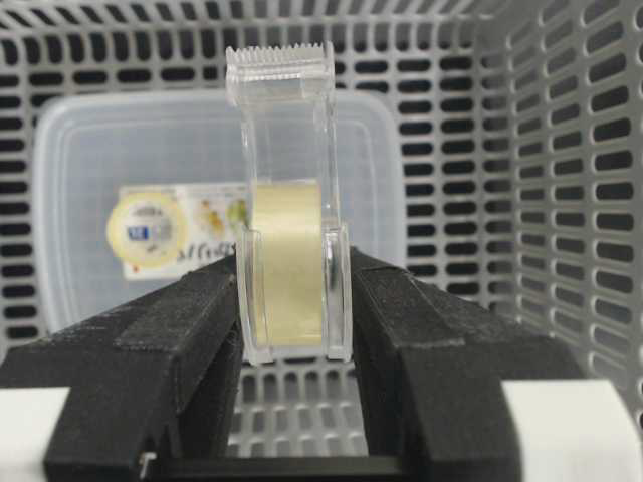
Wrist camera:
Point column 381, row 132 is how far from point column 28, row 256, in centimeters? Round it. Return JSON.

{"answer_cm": 26}

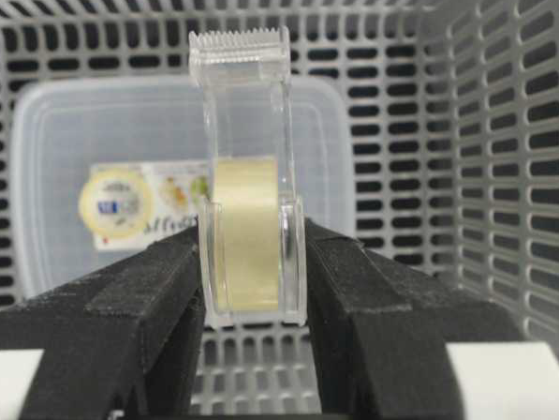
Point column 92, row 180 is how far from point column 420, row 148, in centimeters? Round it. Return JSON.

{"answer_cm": 25}

